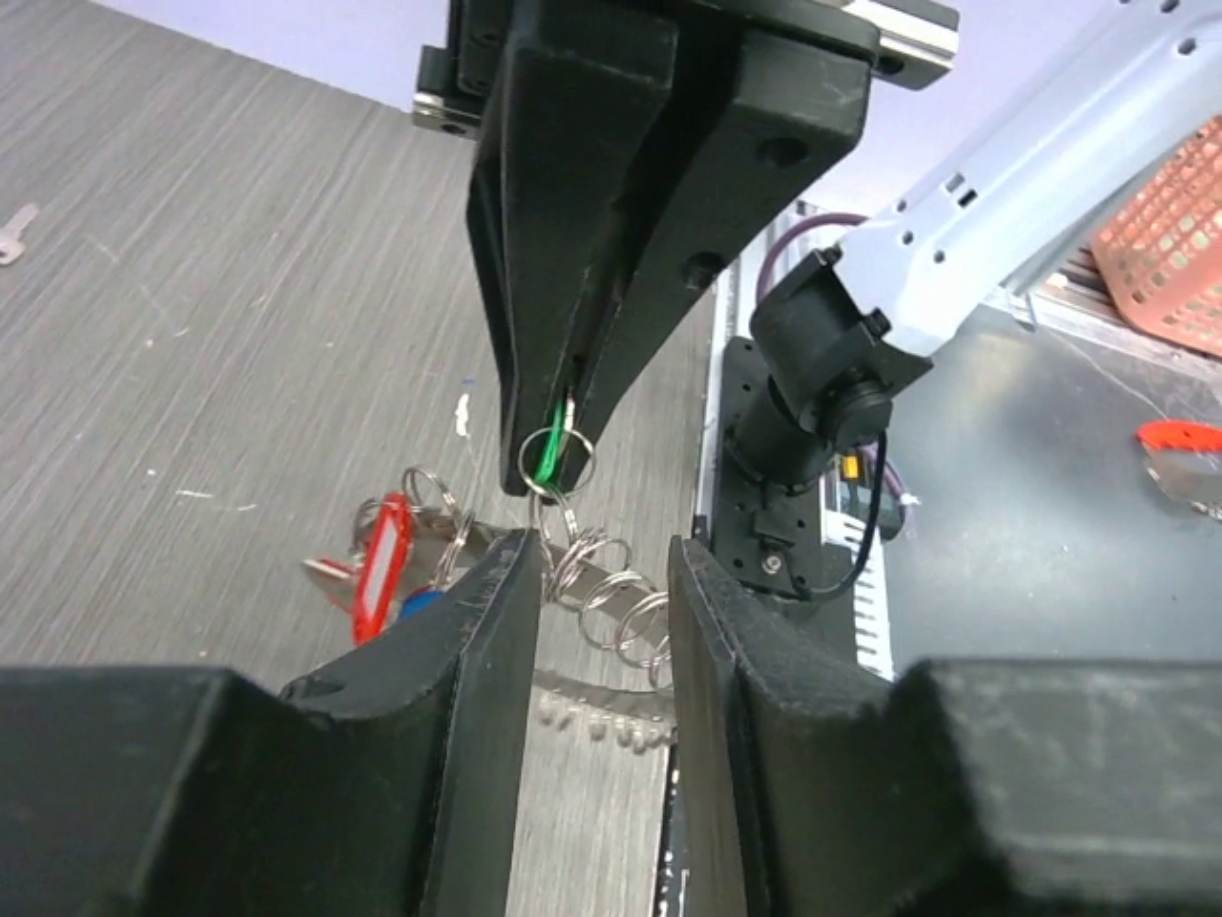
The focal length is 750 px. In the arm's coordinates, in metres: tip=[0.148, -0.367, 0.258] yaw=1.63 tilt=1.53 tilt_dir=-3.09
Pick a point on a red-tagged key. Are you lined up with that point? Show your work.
Red-tagged key: pixel (392, 530)
Going straight down, the gripper lands at: (471, 812)
Gap right in the image: about -0.045 m
Gap up in the image: about 0.031 m
Image right, in the arm's axes = (cos(yaw), sin(yaw)) = (cos(1.63), sin(1.63)) = (-0.059, 0.998)
Image up, in the arm's axes = (-sin(yaw), cos(yaw)) = (-0.998, -0.059)
Move = gap right * image right + gap up * image up = -0.045 * (-0.059, 0.998) + 0.031 * (-0.998, -0.059) = (-0.028, -0.047) m
Goal = tip + move = (0.148, -0.367) + (-0.028, -0.047) = (0.120, -0.414) m
Length of the move = sqrt((-0.028)^2 + (-0.047)^2) = 0.055 m
Lined up (within 0.02 m)? 0.055 >= 0.02, so no
